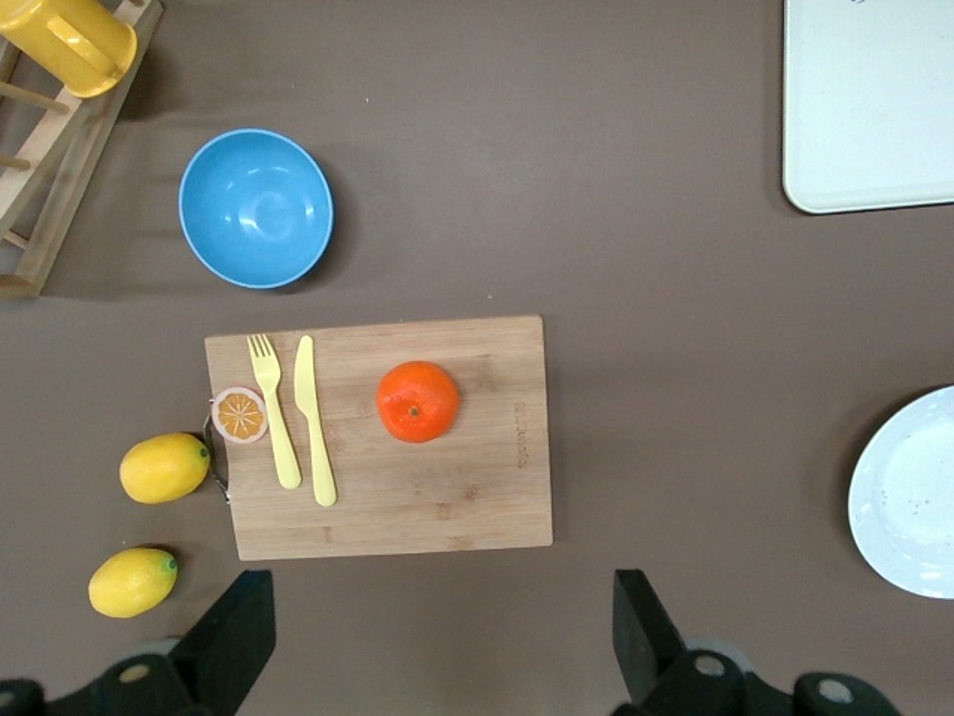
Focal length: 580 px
**Question:** The cutting board at pixel column 468, row 488 is smaller than the orange at pixel column 419, row 399 in real life: true or false?
**Answer:** false

**Question:** To slip past the plate at pixel column 902, row 484 without contact, should the gripper travel along the left or right part of the frame?
**Answer:** left

